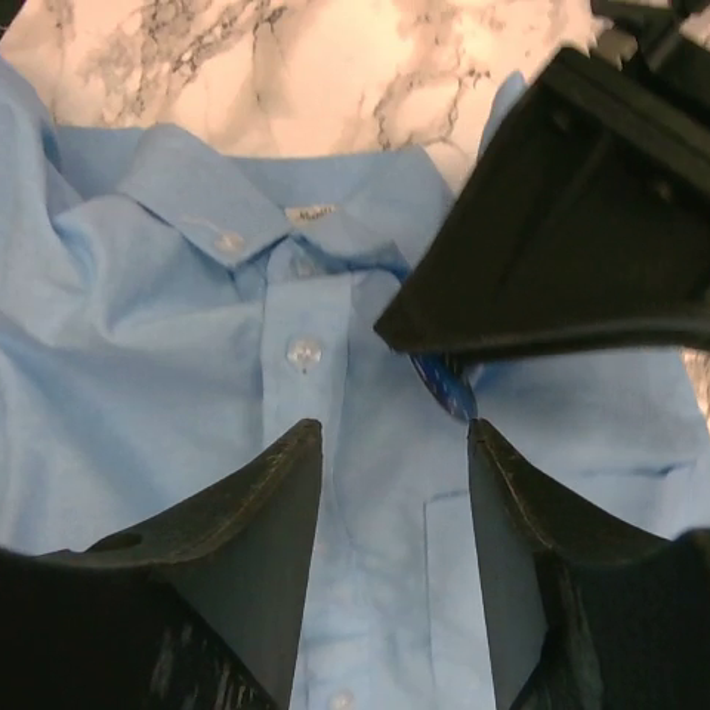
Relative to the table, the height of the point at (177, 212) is seven centimetres.
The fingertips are fifteen centimetres off the table.
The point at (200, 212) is seven centimetres above the table.
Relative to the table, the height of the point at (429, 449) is eight centimetres.
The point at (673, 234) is nineteen centimetres above the table.
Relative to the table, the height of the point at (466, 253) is fifteen centimetres.
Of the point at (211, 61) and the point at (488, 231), the point at (488, 231) is higher.
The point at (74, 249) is seven centimetres above the table.
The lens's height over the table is twenty-nine centimetres.
